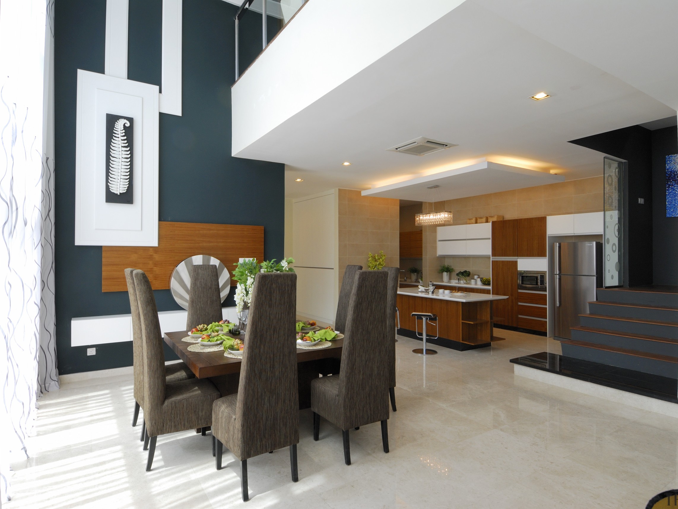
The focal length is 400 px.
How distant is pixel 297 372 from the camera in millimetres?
2599

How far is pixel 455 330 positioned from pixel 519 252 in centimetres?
231

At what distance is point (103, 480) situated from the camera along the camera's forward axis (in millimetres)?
2479

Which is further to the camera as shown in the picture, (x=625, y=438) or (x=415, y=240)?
(x=415, y=240)

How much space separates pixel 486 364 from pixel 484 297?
4.21ft

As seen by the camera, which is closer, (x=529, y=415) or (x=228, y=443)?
(x=228, y=443)

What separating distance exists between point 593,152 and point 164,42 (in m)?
5.49

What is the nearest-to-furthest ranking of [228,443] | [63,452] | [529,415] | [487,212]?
[228,443] → [63,452] → [529,415] → [487,212]

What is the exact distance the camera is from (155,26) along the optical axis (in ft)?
16.1

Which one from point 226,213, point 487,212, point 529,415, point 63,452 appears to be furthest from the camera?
point 487,212

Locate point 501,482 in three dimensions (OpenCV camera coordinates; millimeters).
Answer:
(970, 1361, 2384)

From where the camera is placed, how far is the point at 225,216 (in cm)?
539

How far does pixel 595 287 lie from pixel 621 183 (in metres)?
1.89

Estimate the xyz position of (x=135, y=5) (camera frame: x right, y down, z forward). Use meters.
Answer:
(-2.40, -2.94, 4.79)

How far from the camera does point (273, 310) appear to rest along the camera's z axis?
7.14 feet

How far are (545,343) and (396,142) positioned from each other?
405 cm

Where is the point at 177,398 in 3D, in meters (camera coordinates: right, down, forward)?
(-1.00, 0.90, 2.53)

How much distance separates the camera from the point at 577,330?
4.77 meters

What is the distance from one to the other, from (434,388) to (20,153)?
13.1 feet

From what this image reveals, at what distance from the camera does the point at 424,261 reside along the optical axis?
910cm

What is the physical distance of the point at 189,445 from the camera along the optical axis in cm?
293

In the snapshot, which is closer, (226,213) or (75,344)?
(75,344)

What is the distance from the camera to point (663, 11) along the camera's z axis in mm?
1971
